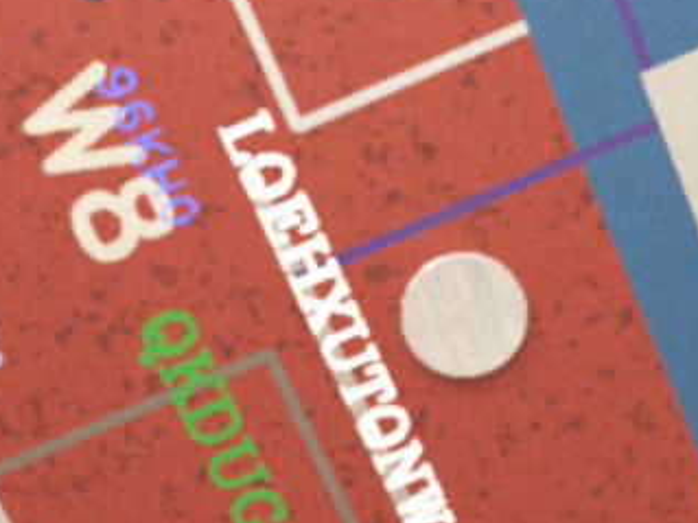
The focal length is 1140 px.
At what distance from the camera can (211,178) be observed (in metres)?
0.181

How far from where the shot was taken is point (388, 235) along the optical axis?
180 millimetres

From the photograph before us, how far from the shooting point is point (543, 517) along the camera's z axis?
187 millimetres

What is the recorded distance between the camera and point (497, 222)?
179 millimetres

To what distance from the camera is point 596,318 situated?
0.592ft

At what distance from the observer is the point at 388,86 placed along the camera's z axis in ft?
0.579

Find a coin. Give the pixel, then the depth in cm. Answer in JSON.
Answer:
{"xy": [464, 314], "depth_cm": 18.0}

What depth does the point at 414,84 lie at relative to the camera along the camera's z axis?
0.578ft
